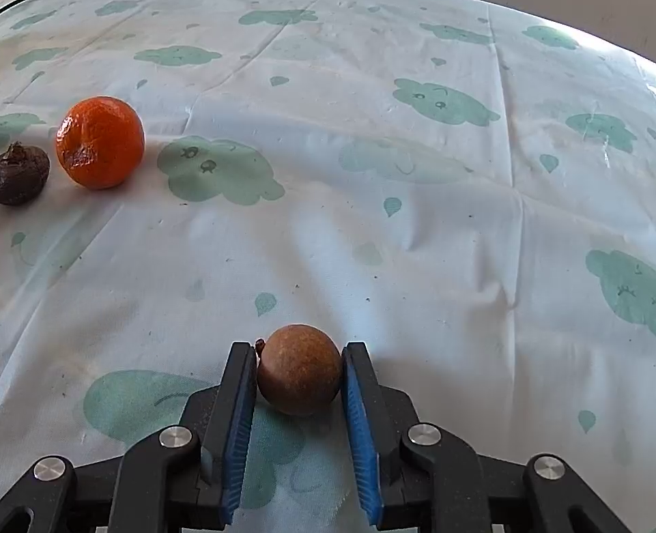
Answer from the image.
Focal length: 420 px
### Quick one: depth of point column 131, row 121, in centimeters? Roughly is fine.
approximately 16 centimeters

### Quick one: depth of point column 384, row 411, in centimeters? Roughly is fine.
approximately 9 centimeters

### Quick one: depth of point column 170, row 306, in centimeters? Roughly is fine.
approximately 14 centimeters

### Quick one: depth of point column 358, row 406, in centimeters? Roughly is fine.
approximately 10 centimeters

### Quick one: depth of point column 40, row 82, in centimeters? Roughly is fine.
approximately 25 centimeters

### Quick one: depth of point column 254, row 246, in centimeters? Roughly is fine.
approximately 16 centimeters

